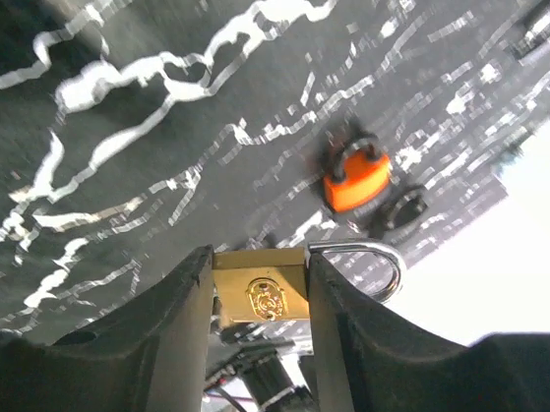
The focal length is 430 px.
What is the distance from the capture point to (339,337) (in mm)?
79

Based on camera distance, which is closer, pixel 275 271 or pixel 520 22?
pixel 275 271

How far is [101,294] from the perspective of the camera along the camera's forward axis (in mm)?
235

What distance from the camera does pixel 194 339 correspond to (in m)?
0.10

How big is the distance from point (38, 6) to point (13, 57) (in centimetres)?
1.6

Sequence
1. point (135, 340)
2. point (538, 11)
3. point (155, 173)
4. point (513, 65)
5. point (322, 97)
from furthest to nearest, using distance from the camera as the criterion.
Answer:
point (513, 65), point (538, 11), point (322, 97), point (155, 173), point (135, 340)

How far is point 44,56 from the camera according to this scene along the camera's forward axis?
0.12m

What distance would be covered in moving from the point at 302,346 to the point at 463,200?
0.34 metres

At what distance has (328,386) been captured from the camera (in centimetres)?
9.6

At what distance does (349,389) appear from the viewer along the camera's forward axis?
0.07 m

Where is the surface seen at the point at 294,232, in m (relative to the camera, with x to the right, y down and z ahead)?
(0.015, 0.020, 0.322)

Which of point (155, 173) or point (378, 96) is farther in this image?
point (378, 96)

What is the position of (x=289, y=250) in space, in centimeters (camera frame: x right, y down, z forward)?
(0.5, 1.5, 14.7)

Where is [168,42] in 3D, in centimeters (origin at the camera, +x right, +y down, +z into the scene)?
(-3.4, -5.2, 13.4)

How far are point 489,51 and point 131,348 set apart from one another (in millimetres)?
279

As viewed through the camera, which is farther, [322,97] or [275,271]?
[322,97]

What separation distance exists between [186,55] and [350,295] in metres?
0.10

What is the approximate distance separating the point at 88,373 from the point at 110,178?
134 millimetres

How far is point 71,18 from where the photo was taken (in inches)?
4.37

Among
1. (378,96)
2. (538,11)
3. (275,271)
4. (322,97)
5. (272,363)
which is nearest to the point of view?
(275,271)

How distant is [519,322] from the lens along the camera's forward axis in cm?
74.4

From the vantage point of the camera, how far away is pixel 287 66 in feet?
0.57

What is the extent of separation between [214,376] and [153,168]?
18.43 inches
